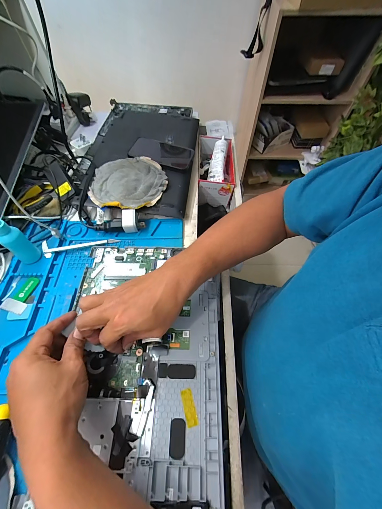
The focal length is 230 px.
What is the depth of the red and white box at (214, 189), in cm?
61.8
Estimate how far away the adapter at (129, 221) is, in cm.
44.8
